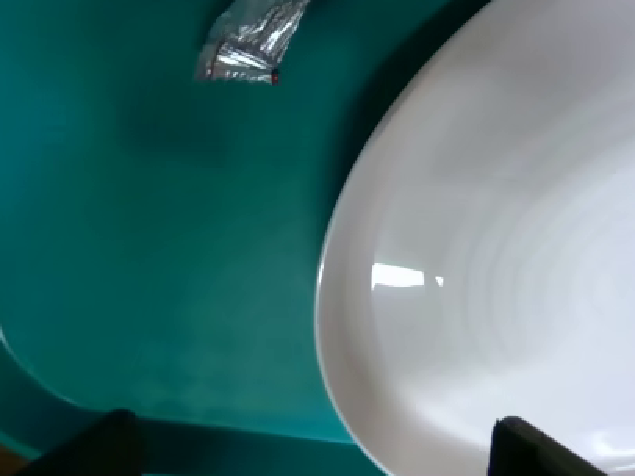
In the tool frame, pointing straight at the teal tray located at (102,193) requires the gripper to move up.
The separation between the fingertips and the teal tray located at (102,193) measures 8.7 cm.
